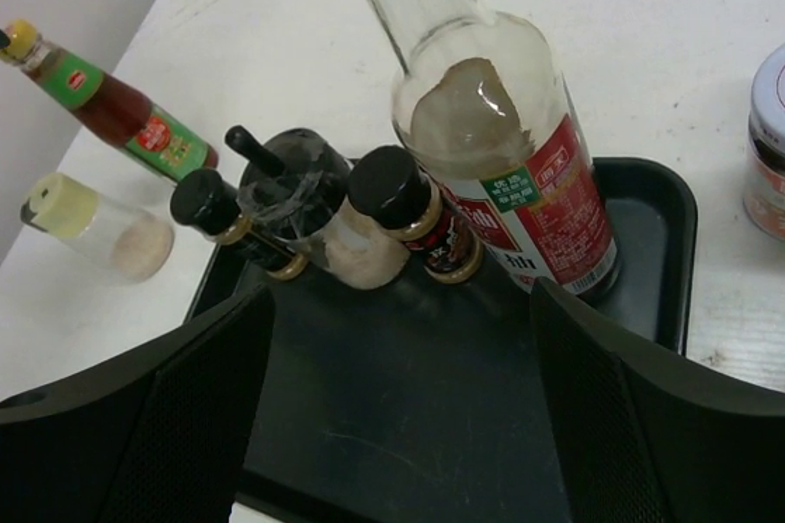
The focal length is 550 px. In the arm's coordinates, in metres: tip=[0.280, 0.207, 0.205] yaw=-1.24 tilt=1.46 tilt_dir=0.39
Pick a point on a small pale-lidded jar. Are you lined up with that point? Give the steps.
Small pale-lidded jar: at (96, 223)
Going straight down, the gripper lands at: (567, 427)
Gap right in the image ≈ -0.336 m
Gap up in the image ≈ 0.178 m
Image right, in the arm's axes = (cos(yaw), sin(yaw)) = (cos(-1.24), sin(-1.24)) = (0.325, -0.946)
Image up, in the arm's axes = (-sin(yaw), cos(yaw)) = (0.946, 0.325)
Move = gap right * image right + gap up * image up = -0.336 * (0.325, -0.946) + 0.178 * (0.946, 0.325) = (0.059, 0.376) m
New position = tip + move = (0.280, 0.207) + (0.059, 0.376) = (0.339, 0.583) m
Distance to move = sqrt(0.059^2 + 0.376^2) = 0.381 m
Lined up (within 0.02 m)? 0.381 >= 0.02, so no
